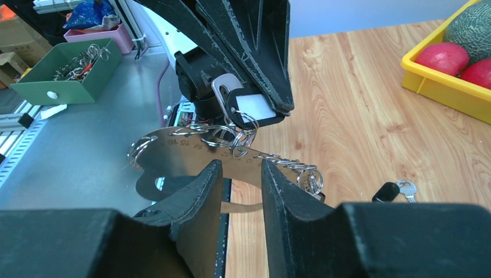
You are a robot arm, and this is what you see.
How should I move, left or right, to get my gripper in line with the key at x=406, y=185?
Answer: right
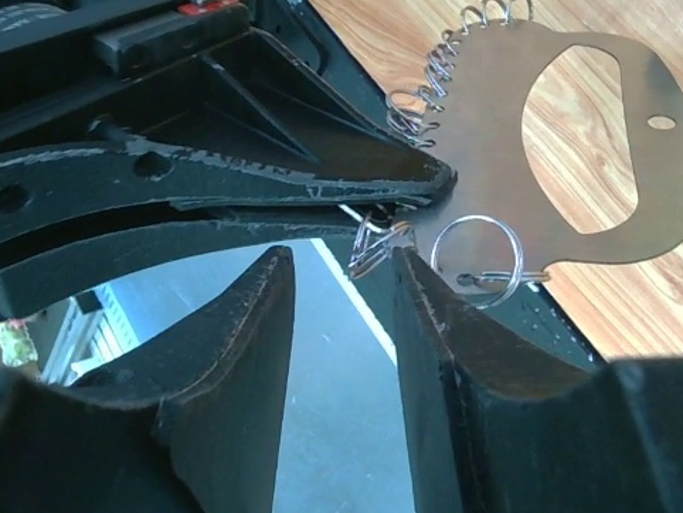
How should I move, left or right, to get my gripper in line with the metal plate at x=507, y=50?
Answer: right
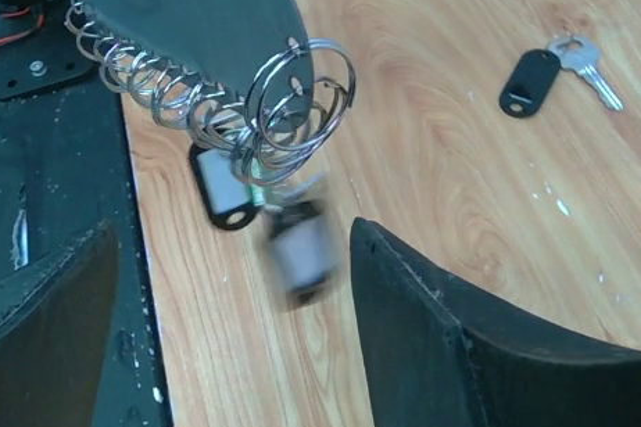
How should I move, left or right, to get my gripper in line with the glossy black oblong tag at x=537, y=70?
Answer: right
